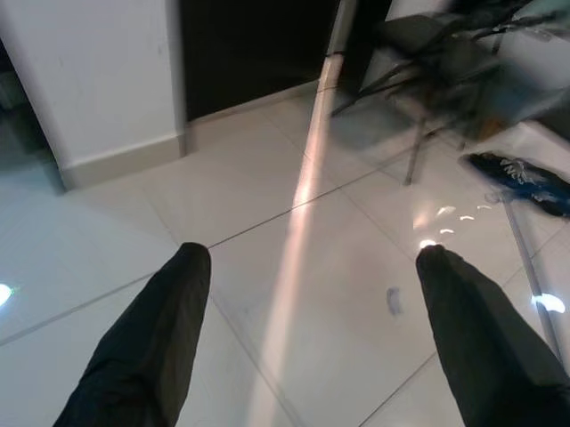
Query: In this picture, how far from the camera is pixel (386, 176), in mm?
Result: 1229 mm
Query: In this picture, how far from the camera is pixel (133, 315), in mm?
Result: 73 mm
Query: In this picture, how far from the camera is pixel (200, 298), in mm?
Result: 86 mm
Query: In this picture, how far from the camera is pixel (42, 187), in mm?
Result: 918 mm
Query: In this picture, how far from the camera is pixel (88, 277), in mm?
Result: 806 mm
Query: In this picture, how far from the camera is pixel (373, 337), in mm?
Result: 869 mm
